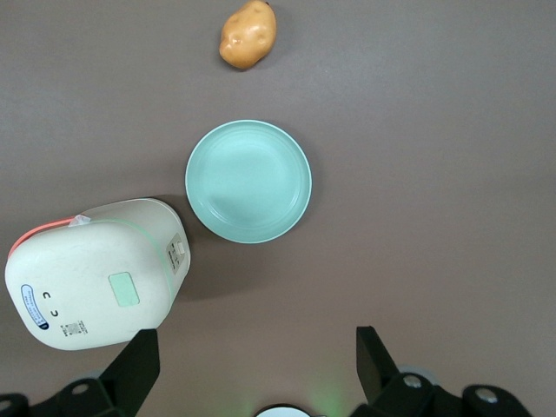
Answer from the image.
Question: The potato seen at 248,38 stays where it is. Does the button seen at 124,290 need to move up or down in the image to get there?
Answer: up

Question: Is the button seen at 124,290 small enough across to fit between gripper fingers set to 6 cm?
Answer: yes

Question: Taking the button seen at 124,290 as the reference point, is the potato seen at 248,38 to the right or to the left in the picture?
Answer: right

